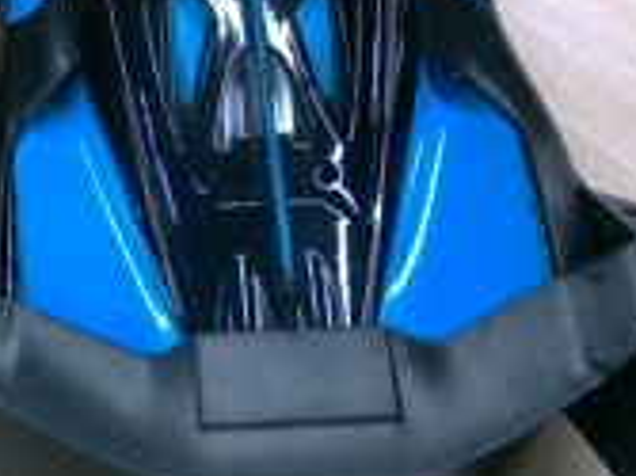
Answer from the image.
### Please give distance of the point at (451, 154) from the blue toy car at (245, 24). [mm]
27

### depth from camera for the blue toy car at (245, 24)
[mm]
90

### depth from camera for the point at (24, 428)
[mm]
98

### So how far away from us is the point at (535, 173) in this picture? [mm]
80

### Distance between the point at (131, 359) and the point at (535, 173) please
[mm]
41

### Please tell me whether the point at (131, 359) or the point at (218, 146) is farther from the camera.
point at (218, 146)

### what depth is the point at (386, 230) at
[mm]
75

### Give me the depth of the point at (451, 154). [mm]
80

